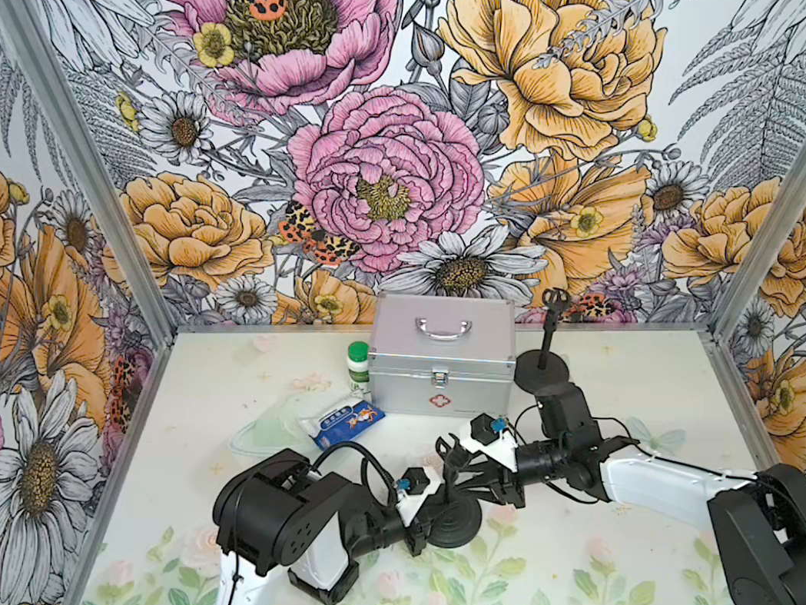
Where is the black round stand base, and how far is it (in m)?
(527, 371), 1.157 m
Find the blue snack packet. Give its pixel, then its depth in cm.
(341, 427), 104.2 cm
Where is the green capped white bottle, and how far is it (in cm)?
(356, 359), 105.6 cm
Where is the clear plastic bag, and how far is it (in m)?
(286, 427), 1.076 m
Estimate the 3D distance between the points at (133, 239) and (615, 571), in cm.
102.8
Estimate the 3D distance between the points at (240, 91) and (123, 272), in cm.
43.2
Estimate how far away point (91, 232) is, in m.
1.01
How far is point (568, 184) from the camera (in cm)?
102.0
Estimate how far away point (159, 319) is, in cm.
122.5
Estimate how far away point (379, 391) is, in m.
1.07
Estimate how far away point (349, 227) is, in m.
1.08
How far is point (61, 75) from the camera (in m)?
0.87
